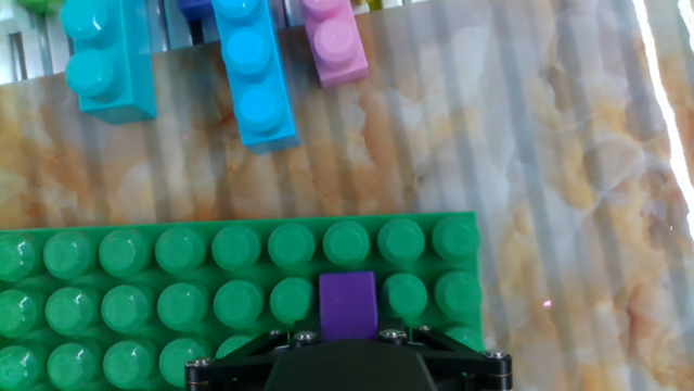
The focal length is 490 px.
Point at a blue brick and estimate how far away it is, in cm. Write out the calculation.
Pixel: (252, 55)
Edges: (229, 78), (282, 66)
Size in the image = √((282 − 229)² + (78 − 66)²) = 54 px
Physical size ≈ 3.1 cm
Distance = focal length × physical size ÷ size in the image = 490 × 3.1 ÷ 54 = 28.1 cm
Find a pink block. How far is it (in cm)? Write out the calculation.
Pixel: (333, 52)
Edges: (310, 45), (358, 32)
Size in the image = √((358 − 310)² + (45 − 32)²) = 50 px
Physical size ≈ 2.9 cm
Distance = focal length × physical size ÷ size in the image = 490 × 2.9 ÷ 50 = 28.4 cm
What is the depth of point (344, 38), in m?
0.287
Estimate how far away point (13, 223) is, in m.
0.320
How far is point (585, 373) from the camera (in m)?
0.316
